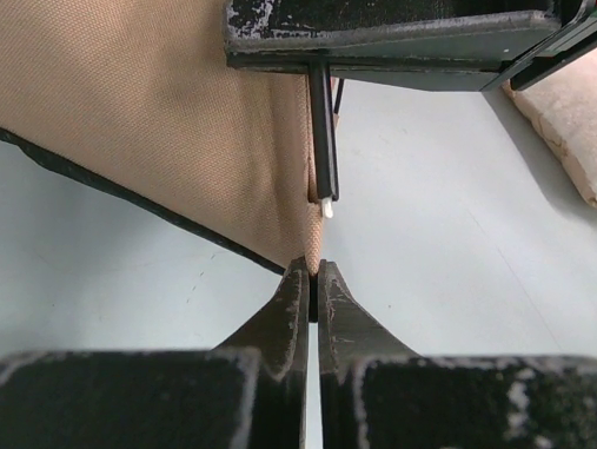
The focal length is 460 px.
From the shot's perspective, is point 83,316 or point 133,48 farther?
point 83,316

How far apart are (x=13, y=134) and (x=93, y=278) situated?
0.715ft

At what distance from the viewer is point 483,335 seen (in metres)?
0.413

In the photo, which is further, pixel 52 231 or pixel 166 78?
pixel 52 231

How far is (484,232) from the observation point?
19.35 inches

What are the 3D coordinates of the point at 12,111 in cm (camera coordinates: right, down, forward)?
(-9.7, -3.9, 16.0)

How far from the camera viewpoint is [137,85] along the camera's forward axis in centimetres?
15.0

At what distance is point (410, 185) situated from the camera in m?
0.510

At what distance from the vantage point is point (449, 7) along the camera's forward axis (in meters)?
0.115

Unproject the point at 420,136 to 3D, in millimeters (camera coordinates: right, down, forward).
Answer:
(154, -111, 568)

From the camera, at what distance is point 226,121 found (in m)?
0.156

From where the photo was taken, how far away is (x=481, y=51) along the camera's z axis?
117mm

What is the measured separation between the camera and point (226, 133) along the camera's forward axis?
0.156 meters

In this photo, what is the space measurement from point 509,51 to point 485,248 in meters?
0.396

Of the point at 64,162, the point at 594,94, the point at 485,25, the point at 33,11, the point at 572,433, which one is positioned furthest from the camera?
the point at 594,94

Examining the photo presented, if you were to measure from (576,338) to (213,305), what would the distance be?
13.68 inches

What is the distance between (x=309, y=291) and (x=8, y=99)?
0.121 metres

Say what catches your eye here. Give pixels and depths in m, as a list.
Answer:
- pole [320,136]: 0.123 m
